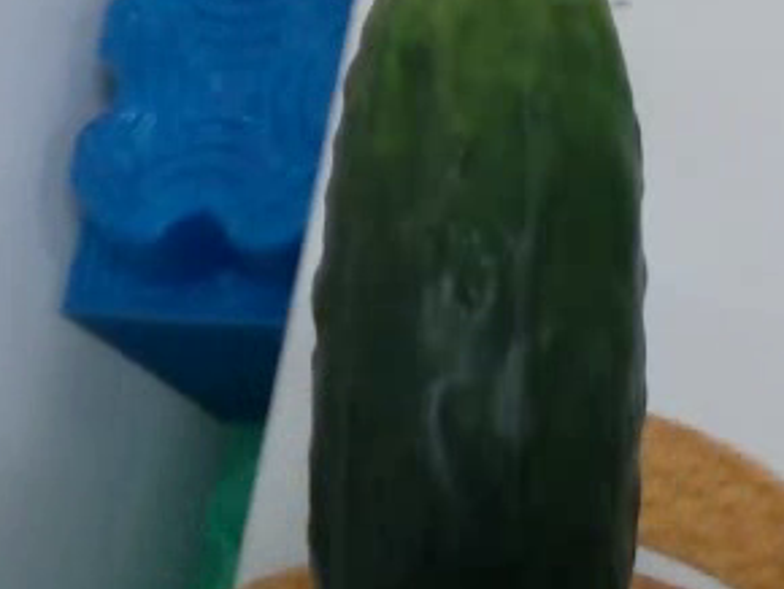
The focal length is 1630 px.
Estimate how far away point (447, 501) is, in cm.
15.4
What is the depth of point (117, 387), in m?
0.765
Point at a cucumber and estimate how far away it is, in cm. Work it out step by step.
Pixel: (479, 282)
Opposite edges: (315, 414), (642, 419)
Span in pixels = √((642 − 315)² + (419 − 414)²) = 327 px
Real span ≈ 3.2 cm
Depth = focal length × real span / span in pixels = 1630 × 3.2 / 327 = 16.0 cm
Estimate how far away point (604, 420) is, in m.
0.153
